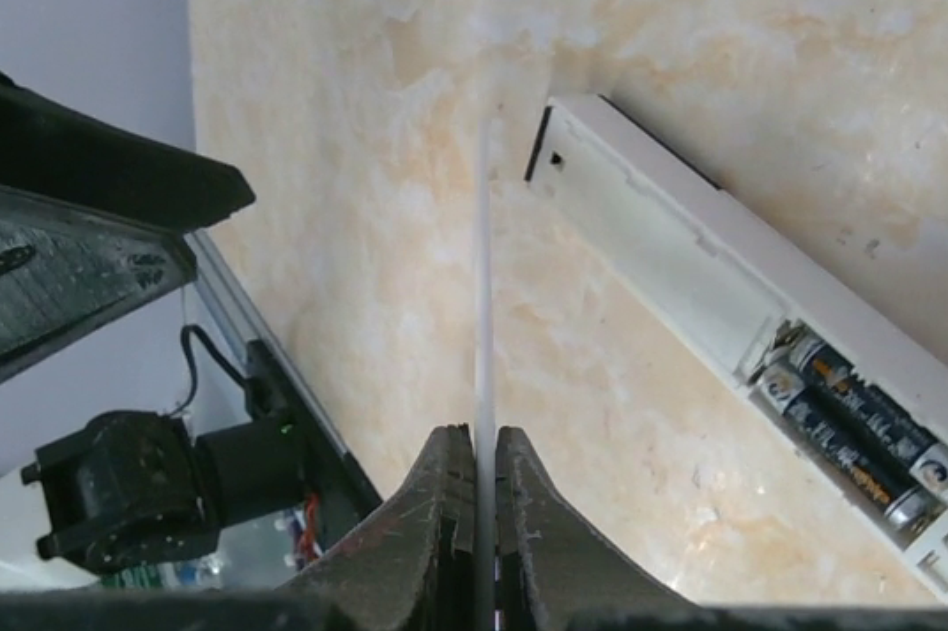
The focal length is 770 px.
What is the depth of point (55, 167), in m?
0.231
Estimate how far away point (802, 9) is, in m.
0.169
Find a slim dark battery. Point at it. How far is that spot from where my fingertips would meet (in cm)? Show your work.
Where the fingertips would meet: pixel (485, 441), depth ≈ 14.9 cm
Slim dark battery: pixel (789, 393), depth ≈ 16.5 cm
Forward = object depth − fingertip depth = 16.5 − 14.9 = 1.6 cm
Right of the fingertips ≈ 6.5 cm
Down from the fingertips ≈ -0.8 cm
Distance = √(forward² + right² + down²) = √(1.6² + 6.5² + (-0.8)²) = 6.7 cm
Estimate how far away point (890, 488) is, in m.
0.151
